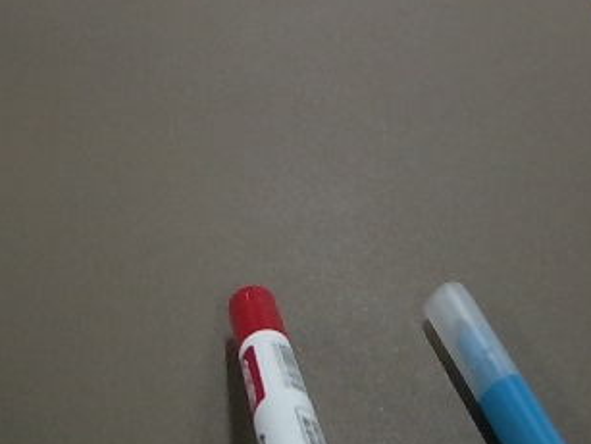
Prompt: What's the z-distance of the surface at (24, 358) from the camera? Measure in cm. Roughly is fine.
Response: Around 28 centimeters.

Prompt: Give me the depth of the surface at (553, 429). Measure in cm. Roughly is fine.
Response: The depth is 25 centimeters.

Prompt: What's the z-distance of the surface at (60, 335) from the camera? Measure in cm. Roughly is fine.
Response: 28 centimeters.

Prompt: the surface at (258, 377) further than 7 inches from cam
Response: Yes

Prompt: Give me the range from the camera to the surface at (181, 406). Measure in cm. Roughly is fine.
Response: Estimated at 27 centimeters.

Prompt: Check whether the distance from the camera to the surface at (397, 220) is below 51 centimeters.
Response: Yes

